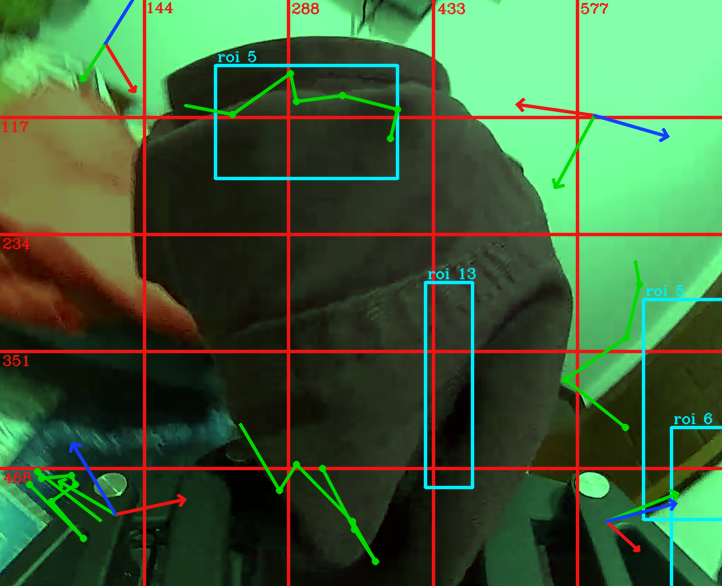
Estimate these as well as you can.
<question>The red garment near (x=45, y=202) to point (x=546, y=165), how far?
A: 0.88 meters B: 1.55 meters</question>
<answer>B</answer>
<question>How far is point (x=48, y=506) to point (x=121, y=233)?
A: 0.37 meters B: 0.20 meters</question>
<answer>B</answer>
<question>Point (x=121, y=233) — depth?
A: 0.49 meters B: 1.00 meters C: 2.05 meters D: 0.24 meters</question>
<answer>D</answer>
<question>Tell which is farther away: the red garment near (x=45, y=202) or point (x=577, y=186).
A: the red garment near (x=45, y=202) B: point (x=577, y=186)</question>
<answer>B</answer>
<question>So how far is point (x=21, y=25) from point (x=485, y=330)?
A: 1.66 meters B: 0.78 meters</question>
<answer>A</answer>
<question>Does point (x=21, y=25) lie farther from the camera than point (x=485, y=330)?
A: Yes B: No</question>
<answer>A</answer>
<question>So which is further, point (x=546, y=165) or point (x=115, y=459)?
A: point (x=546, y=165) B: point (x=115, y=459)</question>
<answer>A</answer>
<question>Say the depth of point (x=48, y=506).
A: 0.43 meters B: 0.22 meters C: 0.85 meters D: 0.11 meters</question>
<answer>B</answer>
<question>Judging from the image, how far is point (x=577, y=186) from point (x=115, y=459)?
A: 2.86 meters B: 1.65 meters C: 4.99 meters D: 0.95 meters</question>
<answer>B</answer>
